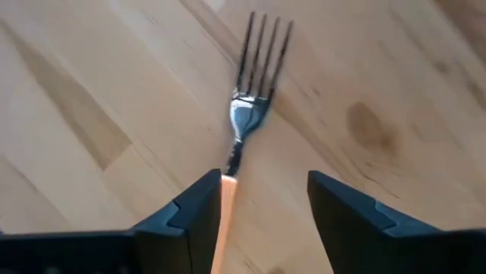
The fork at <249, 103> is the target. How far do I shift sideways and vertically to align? 1.0 centimeters left, then 2.3 centimeters up.
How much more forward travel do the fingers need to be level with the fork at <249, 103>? Roughly 4.8 centimeters.
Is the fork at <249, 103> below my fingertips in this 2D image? No.
